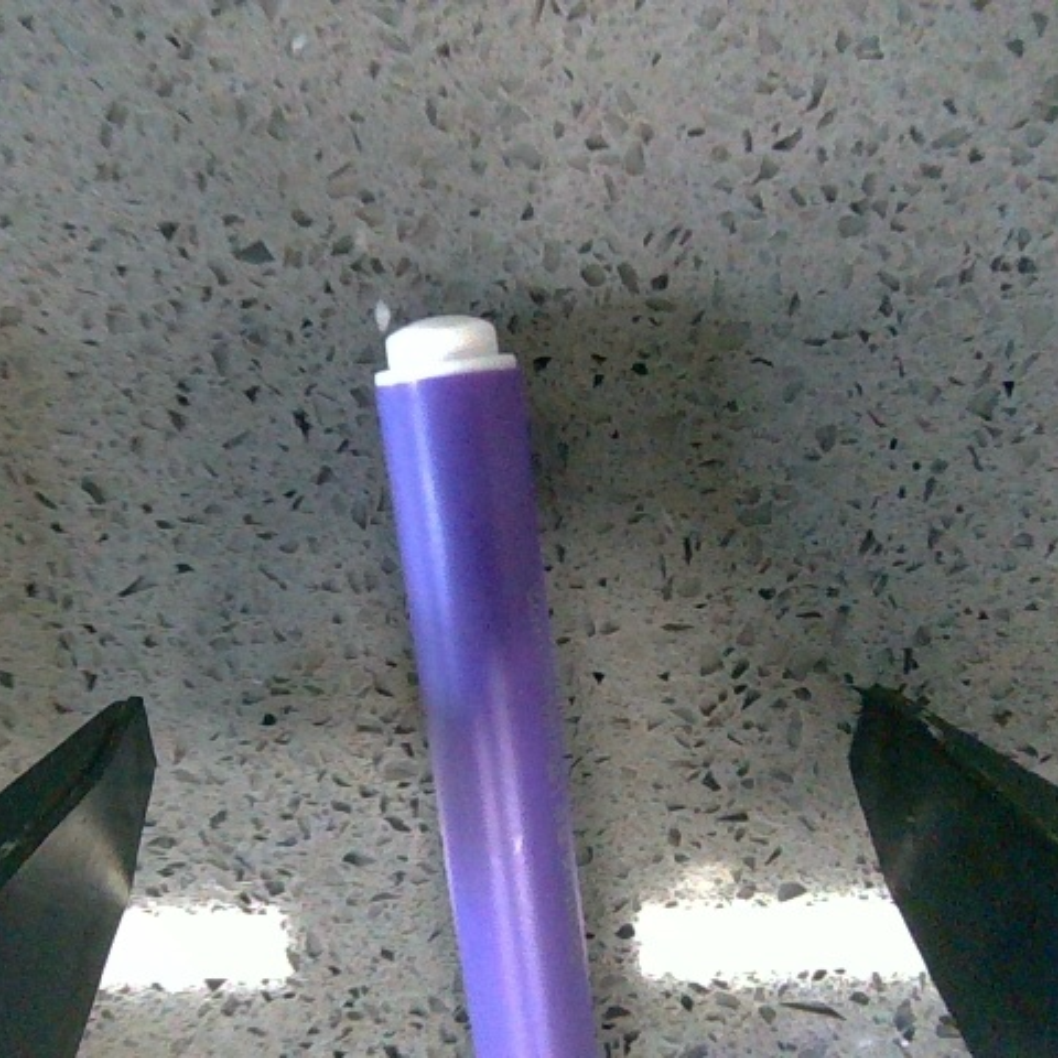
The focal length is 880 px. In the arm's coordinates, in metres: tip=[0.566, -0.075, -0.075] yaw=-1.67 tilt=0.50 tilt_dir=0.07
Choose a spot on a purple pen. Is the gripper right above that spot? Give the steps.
Purple pen: pixel (488, 706)
Going straight down, the gripper lands at: (486, 726)
Offset right in the image ~ 0.000 m
Offset up in the image ~ 0.004 m
Image right, in the arm's axes = (cos(yaw), sin(yaw)) = (cos(-1.67), sin(-1.67)) = (-0.099, -0.995)
Image up, in the arm's axes = (-sin(yaw), cos(yaw)) = (0.995, -0.099)
Move = offset right * image right + offset up * image up = 0.000 * (-0.099, -0.995) + 0.004 * (0.995, -0.099) = (0.004, 0.000) m
Target = tip + move = (0.566, -0.075) + (0.004, 0.000) = (0.570, -0.075) m
Distance to move = sqrt(0.004**2 + 0.000**2) = 0.004 m
Lined up (within 0.02 m)? 0.004 < 0.02, so yes
